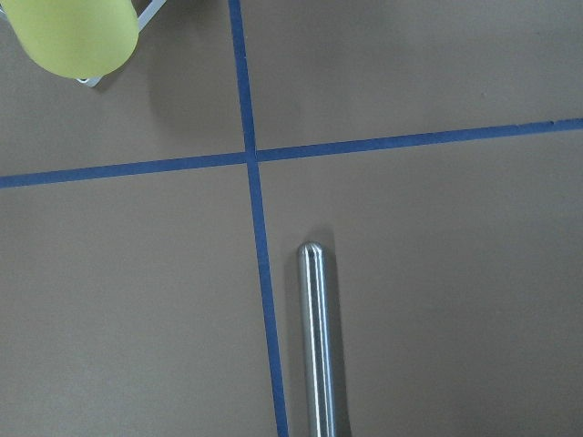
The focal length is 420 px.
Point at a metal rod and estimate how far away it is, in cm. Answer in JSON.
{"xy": [311, 254], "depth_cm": 35.5}
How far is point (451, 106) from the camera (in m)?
0.37
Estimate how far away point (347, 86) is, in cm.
36.3
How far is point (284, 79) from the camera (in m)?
0.36
